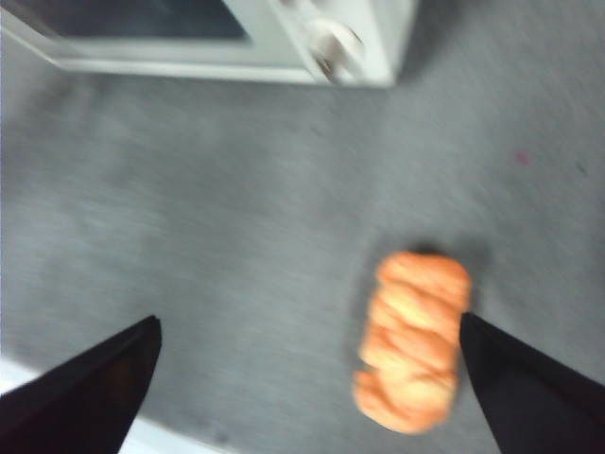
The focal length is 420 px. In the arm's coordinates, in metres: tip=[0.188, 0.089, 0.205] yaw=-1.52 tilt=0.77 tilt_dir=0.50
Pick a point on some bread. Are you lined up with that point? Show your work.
Bread: pixel (414, 340)
Spot straight below the gripper: (402, 346)
Offset right in the picture ≈ 0.006 m
Offset up in the picture ≈ 0.005 m
Picture right, in the arm's axes = (cos(yaw), sin(yaw)) = (cos(-1.52), sin(-1.52)) = (0.051, -0.999)
Picture up, in the arm's axes = (-sin(yaw), cos(yaw)) = (0.999, 0.051)
Move = offset right · picture right + offset up · picture up = 0.006 · (0.051, -0.999) + 0.005 · (0.999, 0.051) = (0.005, -0.006) m
Target = tip + move = (0.188, 0.089) + (0.005, -0.006) = (0.193, 0.083) m
Distance to move = √(0.005² + (-0.006)²) = 0.008 m
Lined up (within 0.02 m)? 0.008 < 0.02, so yes
